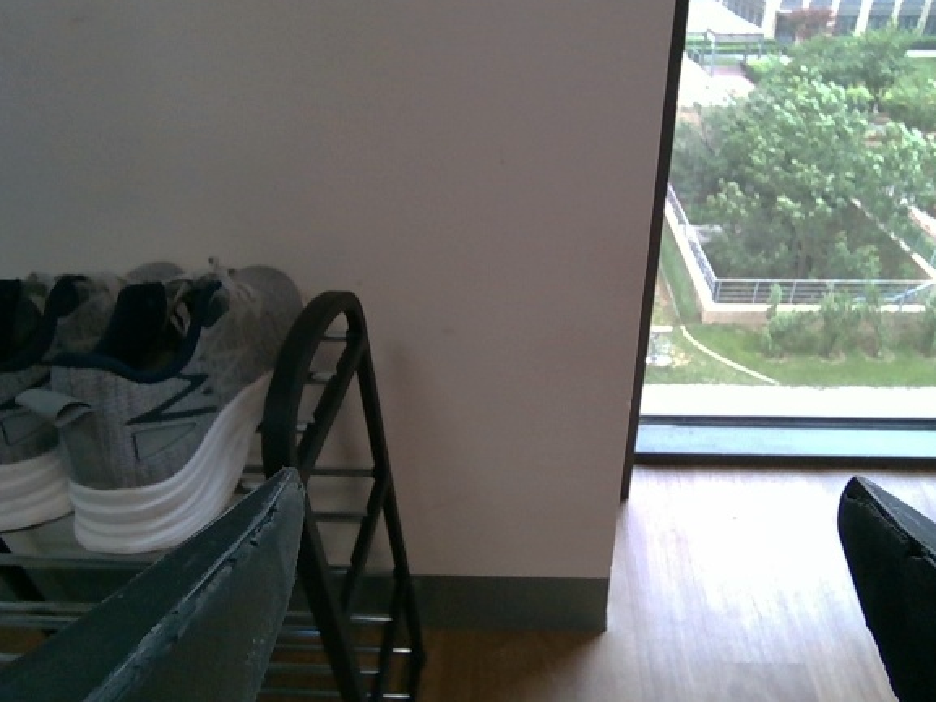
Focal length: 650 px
(1) How far do you have to raise or lower the gripper, in its own frame, to point straight at the rack at [347, 660]?
1. up: 332 millimetres
2. down: 332 millimetres
Solution: 2. down: 332 millimetres
(2) How far to go forward till I'm level with the grey sneaker at [156, 412]?
1. 88 millimetres
2. 315 millimetres
3. 206 millimetres
4. 134 millimetres
Solution: 3. 206 millimetres
(3) Along the approach axis only, how far from the fingertips to the rack at [347, 660]?
1. 116 millimetres
2. 195 millimetres
Solution: 2. 195 millimetres
